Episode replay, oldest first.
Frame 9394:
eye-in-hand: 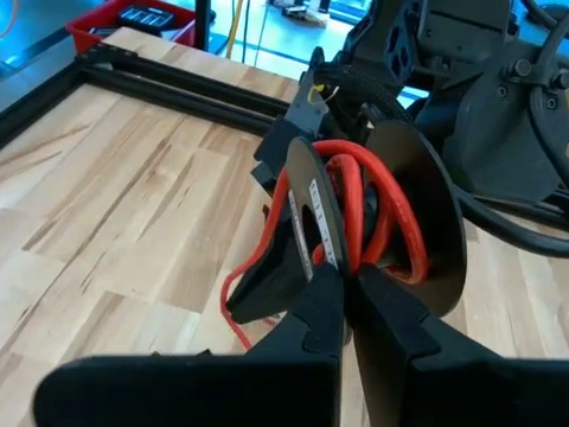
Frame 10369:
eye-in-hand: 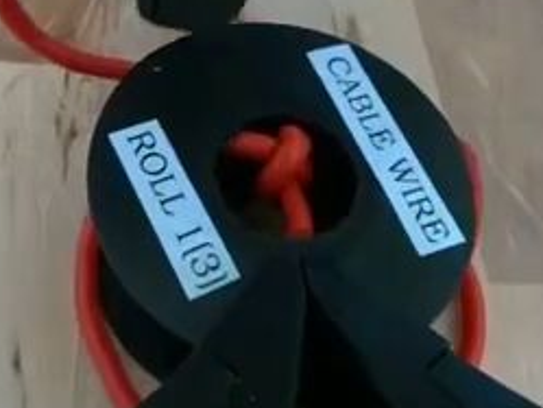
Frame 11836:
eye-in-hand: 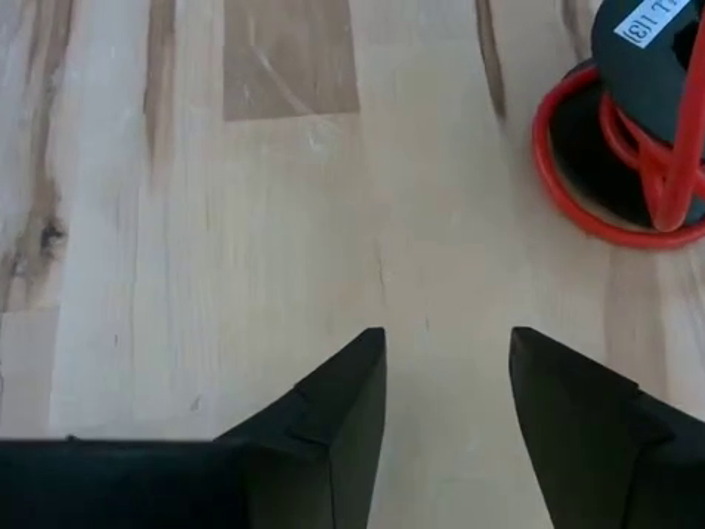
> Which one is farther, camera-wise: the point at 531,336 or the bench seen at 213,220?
the bench seen at 213,220
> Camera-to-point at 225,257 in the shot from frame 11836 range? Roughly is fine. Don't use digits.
fourteen centimetres
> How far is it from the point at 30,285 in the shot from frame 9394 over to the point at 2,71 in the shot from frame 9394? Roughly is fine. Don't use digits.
two hundred fourteen centimetres
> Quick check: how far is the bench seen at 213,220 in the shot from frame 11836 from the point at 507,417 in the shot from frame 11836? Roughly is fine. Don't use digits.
ten centimetres
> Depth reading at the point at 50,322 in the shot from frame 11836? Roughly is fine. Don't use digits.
fourteen centimetres
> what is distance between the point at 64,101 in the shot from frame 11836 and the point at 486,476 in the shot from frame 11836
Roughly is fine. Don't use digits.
seventeen centimetres
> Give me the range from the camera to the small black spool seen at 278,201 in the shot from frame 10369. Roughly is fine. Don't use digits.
thirteen centimetres
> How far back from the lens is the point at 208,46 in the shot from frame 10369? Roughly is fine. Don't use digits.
thirteen centimetres
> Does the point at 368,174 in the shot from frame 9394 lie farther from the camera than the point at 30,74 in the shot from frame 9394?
nope
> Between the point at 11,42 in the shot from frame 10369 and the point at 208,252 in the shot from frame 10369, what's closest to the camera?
the point at 208,252 in the shot from frame 10369
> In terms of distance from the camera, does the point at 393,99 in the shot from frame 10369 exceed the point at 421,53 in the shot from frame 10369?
nope
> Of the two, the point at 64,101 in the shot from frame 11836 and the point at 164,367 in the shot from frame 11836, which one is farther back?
the point at 64,101 in the shot from frame 11836
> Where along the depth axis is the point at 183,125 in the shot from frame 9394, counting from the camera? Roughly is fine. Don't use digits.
fifty-three centimetres
